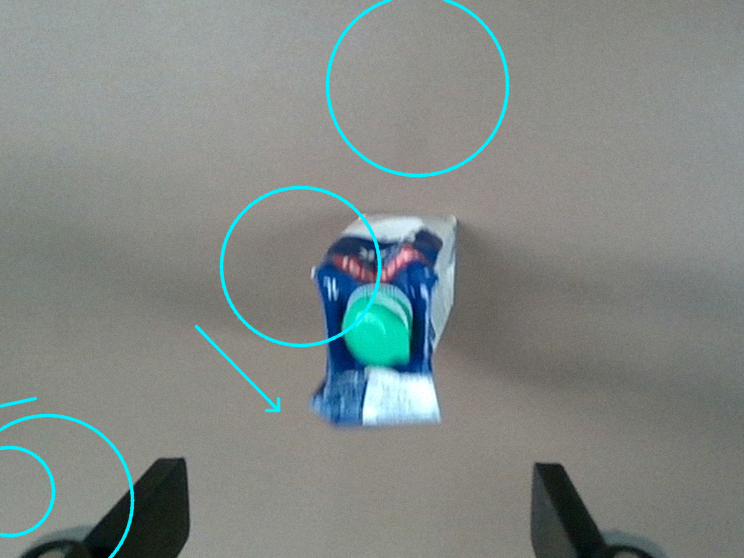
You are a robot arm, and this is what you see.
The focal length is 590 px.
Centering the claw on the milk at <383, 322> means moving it 0 centimetres right and 2 centimetres up.
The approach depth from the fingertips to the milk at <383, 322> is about 10 centimetres.
